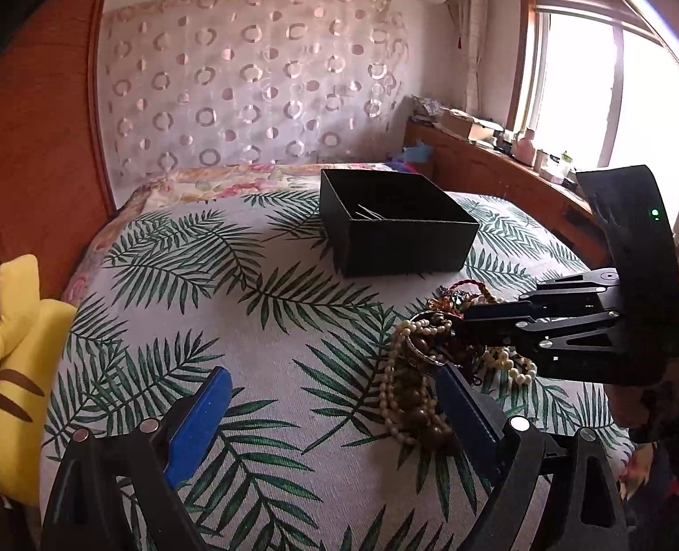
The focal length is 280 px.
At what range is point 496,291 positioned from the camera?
0.246 m

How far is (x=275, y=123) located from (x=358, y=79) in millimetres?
723

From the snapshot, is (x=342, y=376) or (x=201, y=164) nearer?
(x=342, y=376)

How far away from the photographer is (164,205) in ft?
2.945

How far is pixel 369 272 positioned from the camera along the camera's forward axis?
0.238m

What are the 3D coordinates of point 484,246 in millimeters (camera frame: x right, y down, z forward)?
(184, -40, 315)

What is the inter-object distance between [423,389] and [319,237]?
0.188 m

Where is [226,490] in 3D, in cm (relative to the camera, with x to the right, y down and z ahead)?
(-5.7, 10.8, 9.8)

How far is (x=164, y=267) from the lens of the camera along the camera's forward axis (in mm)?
229

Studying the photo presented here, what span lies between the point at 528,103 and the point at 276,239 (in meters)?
2.209

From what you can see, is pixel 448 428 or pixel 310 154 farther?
pixel 310 154

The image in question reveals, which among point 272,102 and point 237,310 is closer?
point 237,310

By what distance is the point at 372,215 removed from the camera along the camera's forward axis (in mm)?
278

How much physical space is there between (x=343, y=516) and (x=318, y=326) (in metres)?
0.128

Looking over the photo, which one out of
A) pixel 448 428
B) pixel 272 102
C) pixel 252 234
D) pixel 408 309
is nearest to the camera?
pixel 448 428

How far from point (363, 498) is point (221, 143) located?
214.5 centimetres

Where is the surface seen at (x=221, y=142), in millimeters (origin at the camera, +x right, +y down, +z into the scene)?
(-858, -994, 1721)

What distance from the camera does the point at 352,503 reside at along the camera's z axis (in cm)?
10.2

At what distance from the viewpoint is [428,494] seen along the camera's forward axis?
105 millimetres

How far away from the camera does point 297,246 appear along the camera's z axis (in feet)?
0.886

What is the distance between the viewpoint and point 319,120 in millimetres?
1861

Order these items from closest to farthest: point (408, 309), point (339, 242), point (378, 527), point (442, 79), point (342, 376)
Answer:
point (378, 527) < point (342, 376) < point (408, 309) < point (339, 242) < point (442, 79)

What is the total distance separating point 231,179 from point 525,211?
151.0 centimetres
